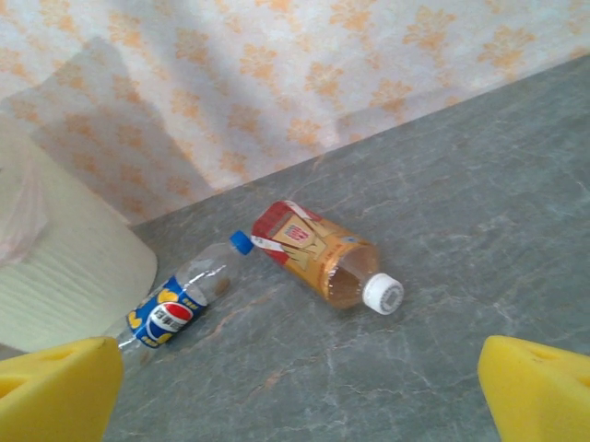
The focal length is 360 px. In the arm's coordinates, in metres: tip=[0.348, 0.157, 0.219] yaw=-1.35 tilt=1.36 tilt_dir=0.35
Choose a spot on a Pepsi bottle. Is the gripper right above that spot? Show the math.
Pepsi bottle: pixel (204, 278)
Where the gripper would land: below the picture
Error right in the picture ~ -0.228 m
Error up in the picture ~ 0.237 m
Picture right, in the arm's axes = (cos(yaw), sin(yaw)) = (cos(-1.35), sin(-1.35)) = (0.219, -0.976)
Picture up, in the arm's axes = (-sin(yaw), cos(yaw)) = (0.976, 0.219)
Move = error right * picture right + error up * picture up = -0.228 * (0.219, -0.976) + 0.237 * (0.976, 0.219) = (0.181, 0.274) m
New position = tip + move = (0.348, 0.157) + (0.181, 0.274) = (0.529, 0.431) m
Length of the move = sqrt(0.181**2 + 0.274**2) = 0.328 m
Lined up (within 0.02 m)? 0.328 >= 0.02, so no
